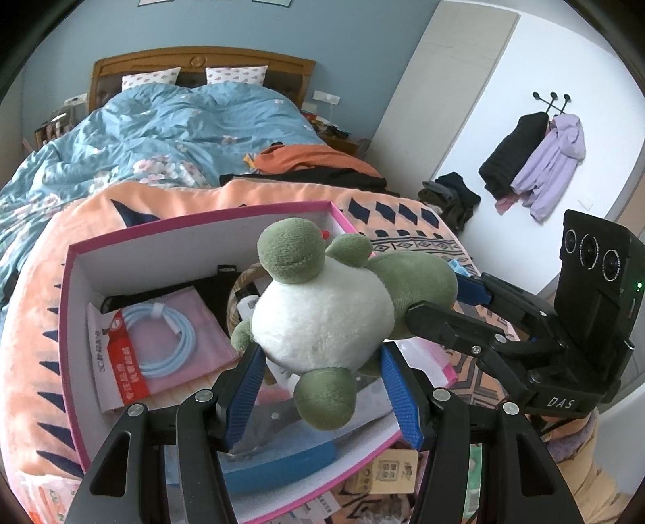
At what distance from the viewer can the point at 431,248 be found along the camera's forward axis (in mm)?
516

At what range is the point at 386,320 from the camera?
0.11m

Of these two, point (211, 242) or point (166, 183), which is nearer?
point (211, 242)

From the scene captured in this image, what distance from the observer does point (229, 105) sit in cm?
110.1

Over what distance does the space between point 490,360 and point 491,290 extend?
0.272 feet

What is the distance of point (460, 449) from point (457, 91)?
217.9 centimetres

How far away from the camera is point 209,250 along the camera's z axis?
0.25 metres

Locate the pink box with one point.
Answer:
(76, 346)

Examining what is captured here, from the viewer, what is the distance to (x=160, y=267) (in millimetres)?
222

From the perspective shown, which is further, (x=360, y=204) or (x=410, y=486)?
(x=360, y=204)

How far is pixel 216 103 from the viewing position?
1067 millimetres

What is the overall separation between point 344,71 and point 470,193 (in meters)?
1.46

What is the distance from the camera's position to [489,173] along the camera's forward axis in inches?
46.36

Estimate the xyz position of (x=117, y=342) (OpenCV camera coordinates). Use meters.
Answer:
(-0.187, 0.052, 0.165)

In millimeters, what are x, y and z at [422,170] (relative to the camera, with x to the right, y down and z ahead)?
(806, -938, 1767)

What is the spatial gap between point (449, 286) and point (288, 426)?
0.15 m

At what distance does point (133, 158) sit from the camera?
0.53 meters

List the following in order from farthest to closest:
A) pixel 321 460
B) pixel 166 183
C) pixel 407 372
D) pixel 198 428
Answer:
pixel 166 183
pixel 321 460
pixel 407 372
pixel 198 428
